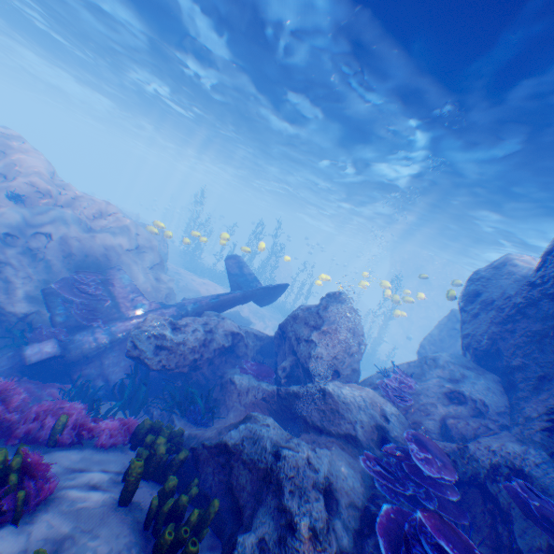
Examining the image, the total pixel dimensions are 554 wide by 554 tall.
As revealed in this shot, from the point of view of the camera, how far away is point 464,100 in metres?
10.1

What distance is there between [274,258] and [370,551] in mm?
38368

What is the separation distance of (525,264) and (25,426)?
13093 millimetres

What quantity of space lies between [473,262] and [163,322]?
34439mm

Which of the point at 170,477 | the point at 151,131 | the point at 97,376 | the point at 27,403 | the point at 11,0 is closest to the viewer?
the point at 170,477

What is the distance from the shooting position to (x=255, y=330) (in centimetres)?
1149

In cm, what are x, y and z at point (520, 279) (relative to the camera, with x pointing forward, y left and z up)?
(858, -708, -9)

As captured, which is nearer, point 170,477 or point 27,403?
point 170,477

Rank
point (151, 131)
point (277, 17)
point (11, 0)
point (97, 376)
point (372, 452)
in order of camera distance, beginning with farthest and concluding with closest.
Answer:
point (151, 131) → point (11, 0) → point (277, 17) → point (97, 376) → point (372, 452)

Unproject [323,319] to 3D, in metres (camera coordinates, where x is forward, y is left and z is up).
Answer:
(9.23, -1.45, -1.31)

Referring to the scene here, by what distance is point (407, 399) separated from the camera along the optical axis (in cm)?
769

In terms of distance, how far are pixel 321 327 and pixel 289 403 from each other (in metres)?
2.43

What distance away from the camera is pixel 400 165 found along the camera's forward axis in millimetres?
17137

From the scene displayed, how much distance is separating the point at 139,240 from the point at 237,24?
9.49 metres

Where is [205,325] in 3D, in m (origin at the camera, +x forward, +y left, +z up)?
(9.61, 2.31, -1.57)

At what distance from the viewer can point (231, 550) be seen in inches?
158

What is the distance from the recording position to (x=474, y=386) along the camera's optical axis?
7911mm

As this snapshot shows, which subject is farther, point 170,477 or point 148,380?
point 148,380

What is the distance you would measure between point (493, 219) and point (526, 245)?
4475 millimetres

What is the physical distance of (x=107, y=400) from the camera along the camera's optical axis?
909 cm

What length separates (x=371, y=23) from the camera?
884 centimetres

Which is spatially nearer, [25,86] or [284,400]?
[284,400]

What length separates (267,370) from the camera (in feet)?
30.1
